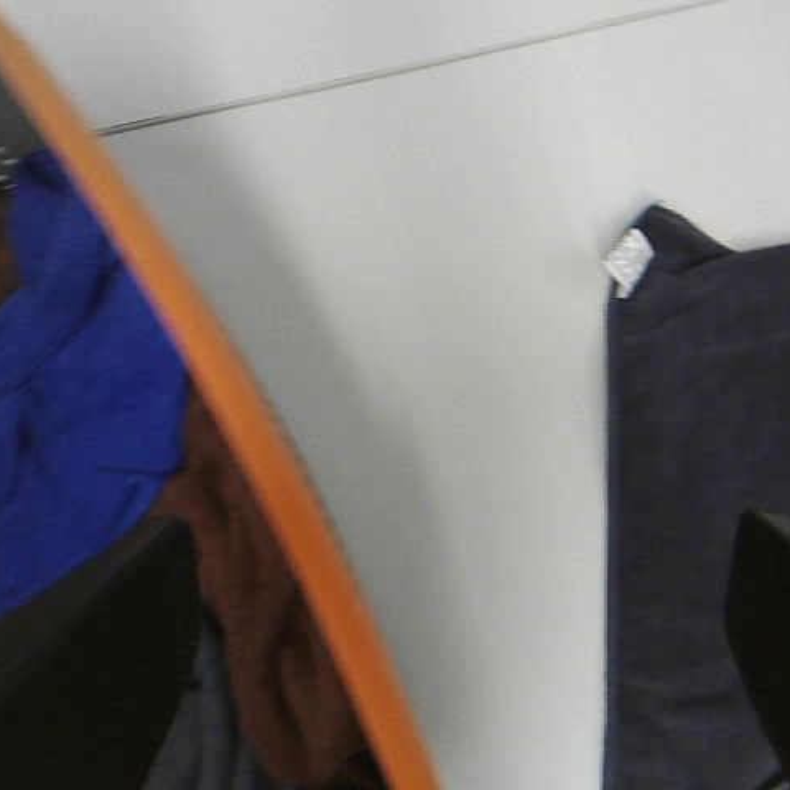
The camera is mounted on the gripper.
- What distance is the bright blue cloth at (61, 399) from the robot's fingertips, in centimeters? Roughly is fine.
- ~30 centimeters
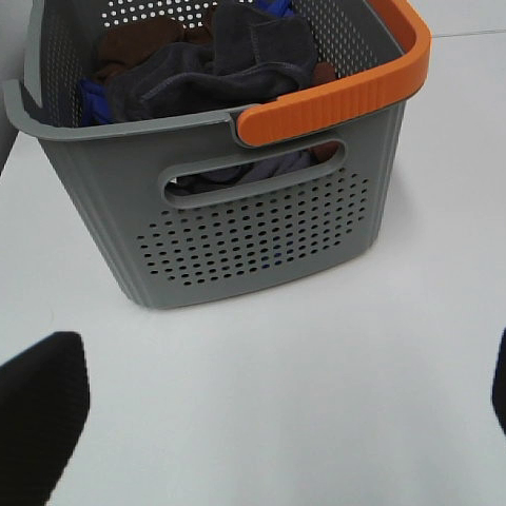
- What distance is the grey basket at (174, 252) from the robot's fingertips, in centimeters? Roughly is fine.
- ~26 centimeters
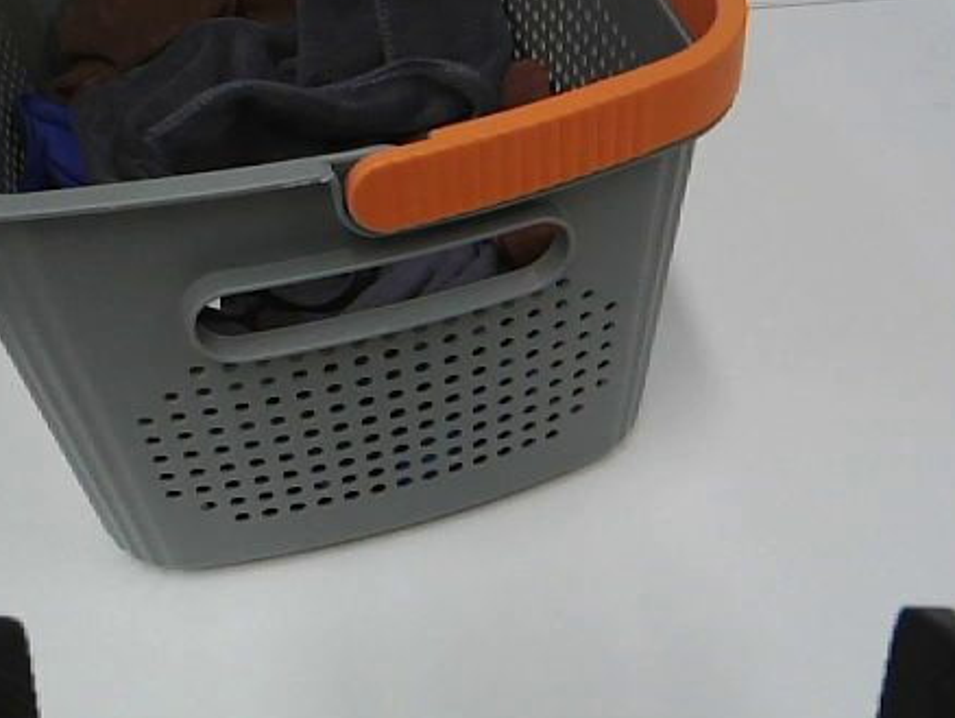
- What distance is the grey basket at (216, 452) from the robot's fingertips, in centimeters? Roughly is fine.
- ~26 centimeters
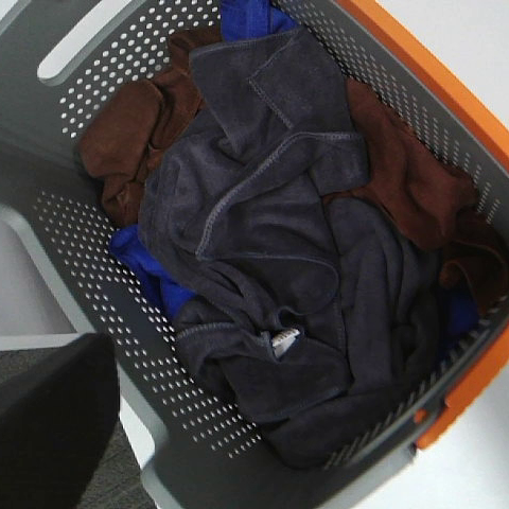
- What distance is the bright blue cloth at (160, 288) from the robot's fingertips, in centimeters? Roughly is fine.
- ~35 centimeters
